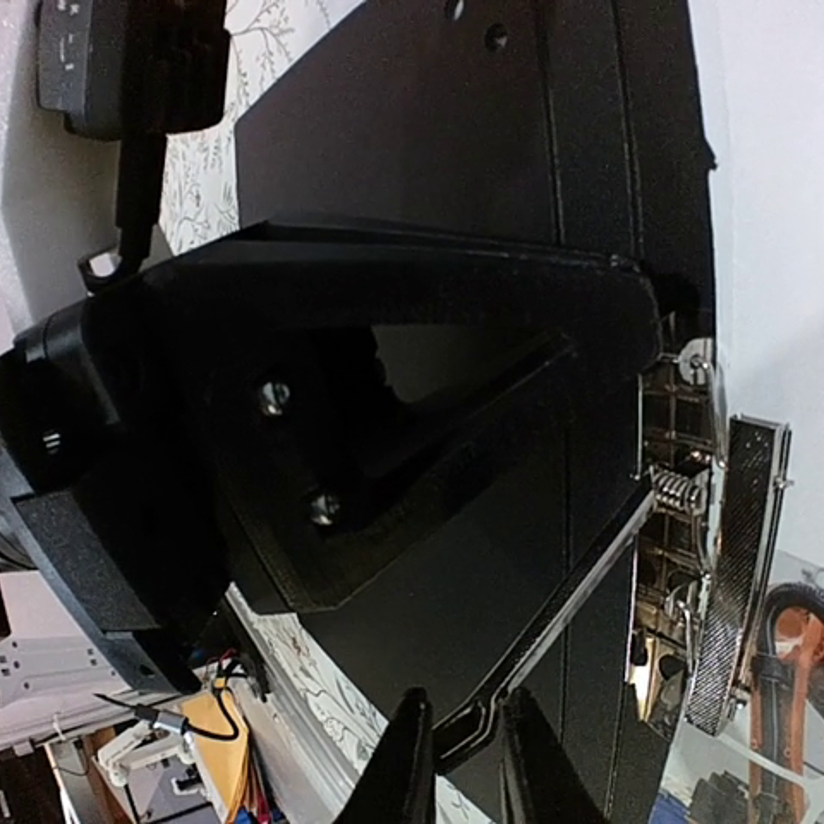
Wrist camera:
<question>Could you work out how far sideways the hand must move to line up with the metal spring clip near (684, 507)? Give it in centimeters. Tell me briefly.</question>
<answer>4 cm right, more or less.</answer>
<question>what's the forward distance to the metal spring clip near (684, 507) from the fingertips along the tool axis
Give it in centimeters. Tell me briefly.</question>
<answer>3 cm.</answer>
